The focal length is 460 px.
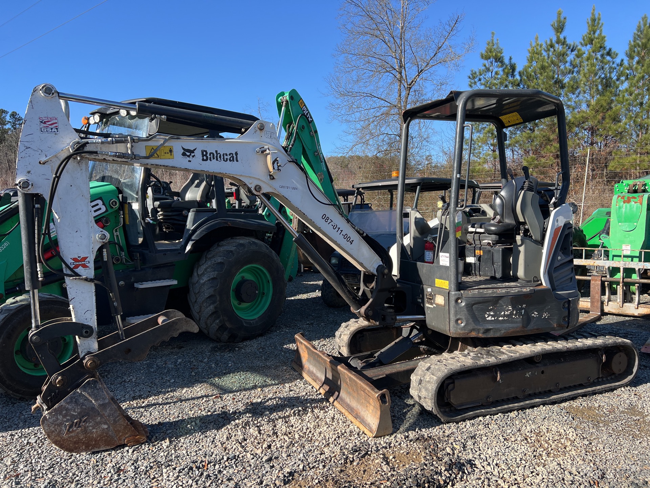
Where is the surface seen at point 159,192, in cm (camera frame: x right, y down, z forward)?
(-227, -71, 639)

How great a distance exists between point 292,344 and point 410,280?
195 centimetres

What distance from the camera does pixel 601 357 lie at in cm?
425

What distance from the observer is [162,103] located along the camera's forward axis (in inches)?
193

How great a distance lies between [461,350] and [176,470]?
8.27 ft

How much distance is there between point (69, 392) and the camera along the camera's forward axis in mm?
3148

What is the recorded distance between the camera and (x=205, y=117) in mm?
3822

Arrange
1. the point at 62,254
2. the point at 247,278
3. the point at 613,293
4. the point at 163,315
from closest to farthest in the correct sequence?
the point at 62,254, the point at 163,315, the point at 247,278, the point at 613,293

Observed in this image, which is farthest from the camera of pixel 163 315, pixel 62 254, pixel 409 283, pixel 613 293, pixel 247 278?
pixel 613 293

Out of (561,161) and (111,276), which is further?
(561,161)

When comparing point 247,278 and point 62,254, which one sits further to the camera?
point 247,278

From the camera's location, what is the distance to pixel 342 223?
418 centimetres

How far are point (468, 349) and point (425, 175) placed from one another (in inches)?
544

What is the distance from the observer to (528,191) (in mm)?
4129

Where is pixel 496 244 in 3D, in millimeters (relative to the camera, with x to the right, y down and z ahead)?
(1586, 2, 4305)

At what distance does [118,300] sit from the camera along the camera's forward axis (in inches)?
131

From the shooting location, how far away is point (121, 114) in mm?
5465

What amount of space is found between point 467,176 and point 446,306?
3.51 ft

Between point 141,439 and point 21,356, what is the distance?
1.67m

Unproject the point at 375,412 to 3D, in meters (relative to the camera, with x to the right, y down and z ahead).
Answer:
(0.37, 1.23, 3.41)

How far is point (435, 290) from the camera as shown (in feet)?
13.1

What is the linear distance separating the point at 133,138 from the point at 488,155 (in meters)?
13.3

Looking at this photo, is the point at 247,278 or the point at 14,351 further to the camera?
the point at 247,278
